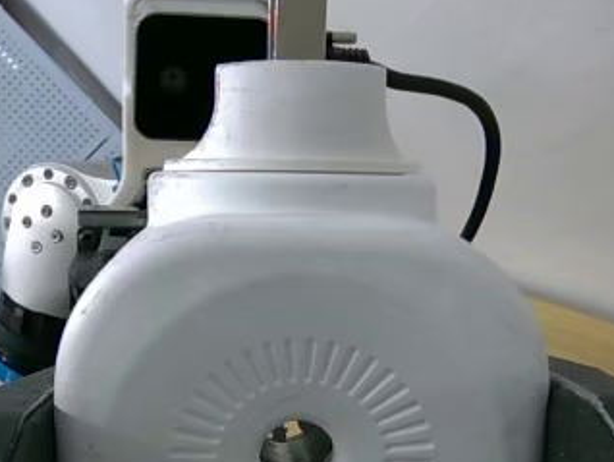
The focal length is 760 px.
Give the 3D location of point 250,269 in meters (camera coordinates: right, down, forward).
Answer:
(-0.006, 0.004, 0.081)

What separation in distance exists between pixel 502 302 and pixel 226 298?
31 mm

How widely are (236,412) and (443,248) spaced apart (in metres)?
0.029

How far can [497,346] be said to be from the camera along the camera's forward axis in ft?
0.277

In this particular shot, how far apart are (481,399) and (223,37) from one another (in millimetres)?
165

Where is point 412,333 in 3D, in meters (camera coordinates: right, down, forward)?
(0.011, 0.011, 0.082)

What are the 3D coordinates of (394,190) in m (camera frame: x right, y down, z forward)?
(0.010, -0.004, 0.090)

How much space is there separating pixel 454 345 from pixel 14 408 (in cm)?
4.9

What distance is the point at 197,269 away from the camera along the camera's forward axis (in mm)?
81

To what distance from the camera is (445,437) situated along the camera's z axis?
0.083m

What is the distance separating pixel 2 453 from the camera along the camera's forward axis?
7.0 cm

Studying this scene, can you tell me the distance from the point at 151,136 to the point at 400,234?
0.541 feet

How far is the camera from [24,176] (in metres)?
0.337

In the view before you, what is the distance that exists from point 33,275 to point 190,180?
26.2 cm

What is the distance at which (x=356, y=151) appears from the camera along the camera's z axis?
0.092m

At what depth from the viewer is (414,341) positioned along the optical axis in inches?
3.23

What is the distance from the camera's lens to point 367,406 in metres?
0.083

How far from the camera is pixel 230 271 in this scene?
3.19 inches
